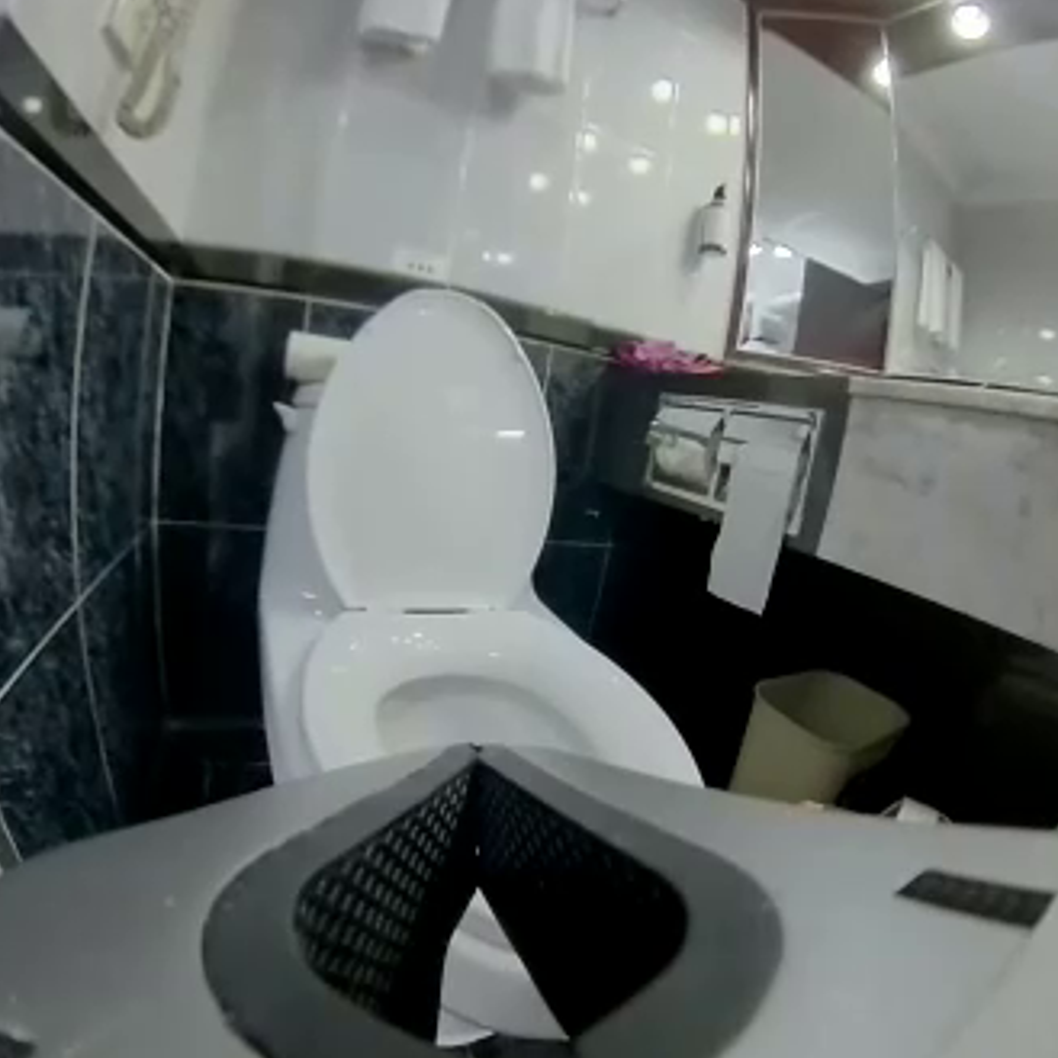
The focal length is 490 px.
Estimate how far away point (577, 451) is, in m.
1.006
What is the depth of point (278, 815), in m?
0.074
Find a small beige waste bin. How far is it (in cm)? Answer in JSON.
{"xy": [840, 721], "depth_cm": 74.5}
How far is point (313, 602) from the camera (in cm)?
61.1
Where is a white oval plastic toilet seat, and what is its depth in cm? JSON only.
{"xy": [503, 676], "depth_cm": 57.2}
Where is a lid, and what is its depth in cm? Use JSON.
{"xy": [432, 471], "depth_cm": 66.1}
